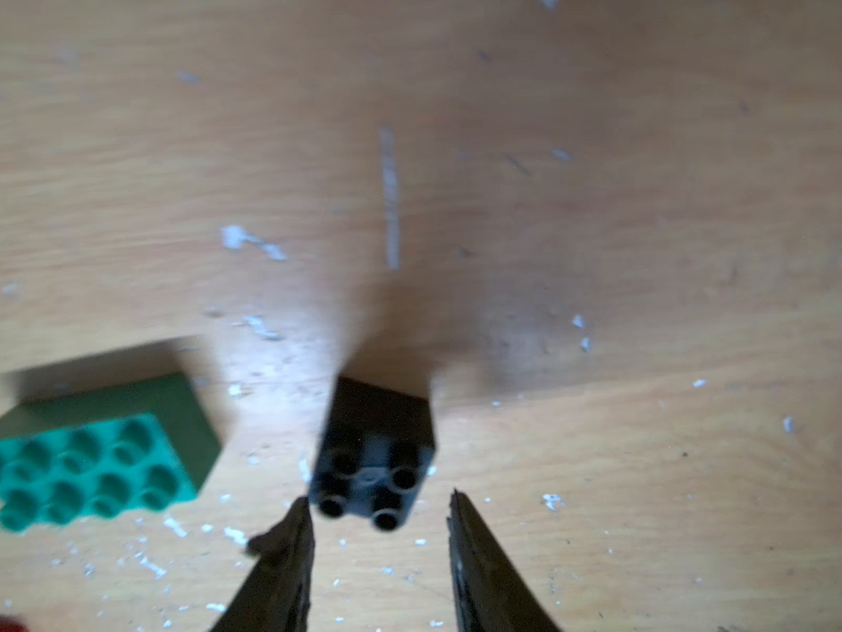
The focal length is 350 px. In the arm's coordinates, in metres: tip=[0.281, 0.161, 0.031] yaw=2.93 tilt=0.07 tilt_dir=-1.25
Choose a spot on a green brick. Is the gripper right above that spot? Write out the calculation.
Green brick: at (111, 451)
Where the gripper would land: (373, 515)
Offset right in the picture ≈ -0.068 m
Offset up in the picture ≈ 0.017 m
Picture right, in the arm's axes = (cos(yaw), sin(yaw)) = (cos(2.93), sin(2.93)) = (-0.978, 0.210)
Picture up, in the arm's axes = (-sin(yaw), cos(yaw)) = (-0.210, -0.978)
Move = offset right * picture right + offset up * picture up = -0.068 * (-0.978, 0.210) + 0.017 * (-0.210, -0.978) = (0.063, -0.031) m
Target = tip + move = (0.281, 0.161) + (0.063, -0.031) = (0.344, 0.130) m
Distance to move = sqrt(0.063^2 + (-0.031)^2) = 0.070 m
Lined up (within 0.02 m)? 0.070 >= 0.02, so no
